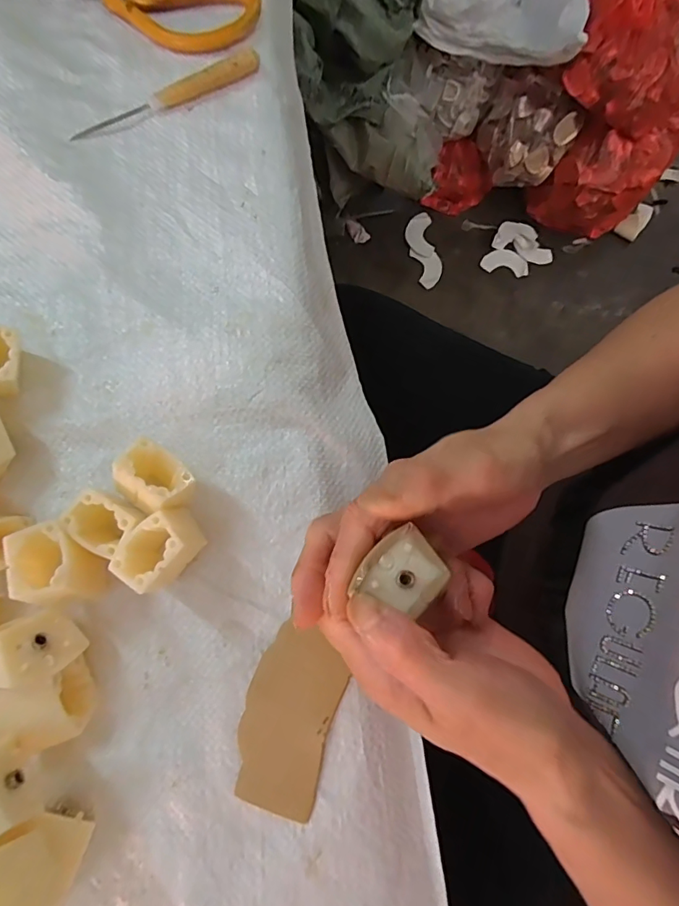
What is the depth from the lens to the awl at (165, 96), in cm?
31.1
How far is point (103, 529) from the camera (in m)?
0.23
